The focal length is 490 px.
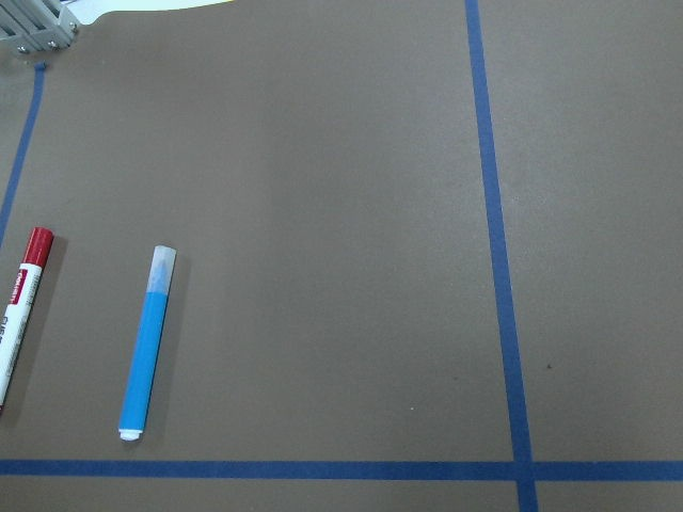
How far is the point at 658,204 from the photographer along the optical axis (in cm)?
31.6

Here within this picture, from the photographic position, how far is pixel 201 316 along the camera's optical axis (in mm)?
350

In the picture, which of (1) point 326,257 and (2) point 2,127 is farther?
(2) point 2,127

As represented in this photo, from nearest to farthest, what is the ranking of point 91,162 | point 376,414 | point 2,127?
1. point 376,414
2. point 91,162
3. point 2,127

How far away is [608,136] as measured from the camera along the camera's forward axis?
0.34 m

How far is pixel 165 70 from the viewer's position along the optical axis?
0.44 m

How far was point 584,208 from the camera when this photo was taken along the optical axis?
324mm

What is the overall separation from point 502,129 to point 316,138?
0.14 m

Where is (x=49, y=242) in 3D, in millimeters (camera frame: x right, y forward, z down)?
(-234, 395, -9)

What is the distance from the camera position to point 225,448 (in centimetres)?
31.3

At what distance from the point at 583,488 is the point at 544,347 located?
7.8cm

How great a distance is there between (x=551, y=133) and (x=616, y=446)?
206mm

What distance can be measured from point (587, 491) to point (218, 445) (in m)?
0.22

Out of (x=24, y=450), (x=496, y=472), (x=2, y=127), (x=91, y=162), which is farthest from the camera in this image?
(x=2, y=127)

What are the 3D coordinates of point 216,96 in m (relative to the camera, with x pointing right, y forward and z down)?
(-0.108, 0.422, -0.135)

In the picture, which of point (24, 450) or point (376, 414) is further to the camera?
point (24, 450)

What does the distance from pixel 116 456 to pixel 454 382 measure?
0.23 meters

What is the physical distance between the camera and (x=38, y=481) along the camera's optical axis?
0.33 metres

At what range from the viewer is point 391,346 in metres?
0.32

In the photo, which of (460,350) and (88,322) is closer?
(460,350)

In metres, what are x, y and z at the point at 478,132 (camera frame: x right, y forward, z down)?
(0.100, 0.360, -0.089)

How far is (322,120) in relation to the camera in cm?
39.1

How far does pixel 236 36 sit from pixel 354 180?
0.19 meters
